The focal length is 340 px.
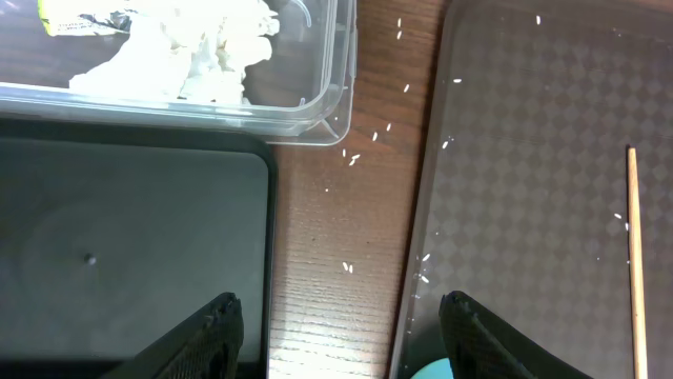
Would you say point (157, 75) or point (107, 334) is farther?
point (107, 334)

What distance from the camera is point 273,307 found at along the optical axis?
0.26m

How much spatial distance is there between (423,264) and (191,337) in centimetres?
22.2

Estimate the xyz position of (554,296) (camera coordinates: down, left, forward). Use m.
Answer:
(0.087, -0.177, 0.277)

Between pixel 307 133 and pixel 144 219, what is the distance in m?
0.13

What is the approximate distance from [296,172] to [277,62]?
82 millimetres

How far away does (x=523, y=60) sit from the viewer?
27.1 cm

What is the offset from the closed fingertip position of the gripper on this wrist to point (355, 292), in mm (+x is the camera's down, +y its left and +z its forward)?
(45, -14, 168)

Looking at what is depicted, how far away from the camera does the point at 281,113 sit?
0.15 meters

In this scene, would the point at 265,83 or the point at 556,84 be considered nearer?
the point at 265,83

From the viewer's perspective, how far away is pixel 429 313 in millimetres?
266

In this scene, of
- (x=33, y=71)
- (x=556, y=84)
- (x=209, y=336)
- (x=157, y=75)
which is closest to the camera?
(x=209, y=336)

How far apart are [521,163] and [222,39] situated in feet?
0.78

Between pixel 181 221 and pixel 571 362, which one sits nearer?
pixel 181 221

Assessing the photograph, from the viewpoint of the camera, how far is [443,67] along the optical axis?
0.26 meters

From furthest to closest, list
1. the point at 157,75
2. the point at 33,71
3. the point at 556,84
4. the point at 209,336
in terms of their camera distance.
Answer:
the point at 556,84
the point at 33,71
the point at 157,75
the point at 209,336

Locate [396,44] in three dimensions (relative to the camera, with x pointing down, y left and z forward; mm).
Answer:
(-112, -45, 263)

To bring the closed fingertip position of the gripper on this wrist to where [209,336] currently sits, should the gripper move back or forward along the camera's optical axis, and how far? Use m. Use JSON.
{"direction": "back", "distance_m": 0.021}

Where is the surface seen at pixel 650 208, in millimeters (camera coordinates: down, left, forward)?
(17, -263, 285)

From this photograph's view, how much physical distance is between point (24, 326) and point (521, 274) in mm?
369

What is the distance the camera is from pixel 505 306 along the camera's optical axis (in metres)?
0.27

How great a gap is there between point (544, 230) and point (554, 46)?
0.15m

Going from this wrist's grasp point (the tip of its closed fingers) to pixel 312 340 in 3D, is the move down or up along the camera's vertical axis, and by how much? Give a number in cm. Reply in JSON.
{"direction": "down", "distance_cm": 8.2}

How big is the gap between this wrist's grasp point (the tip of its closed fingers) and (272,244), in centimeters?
16.5

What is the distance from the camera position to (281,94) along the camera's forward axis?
252 mm

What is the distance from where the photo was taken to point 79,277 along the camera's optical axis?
23.9 cm

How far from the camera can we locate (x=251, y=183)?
0.824 ft
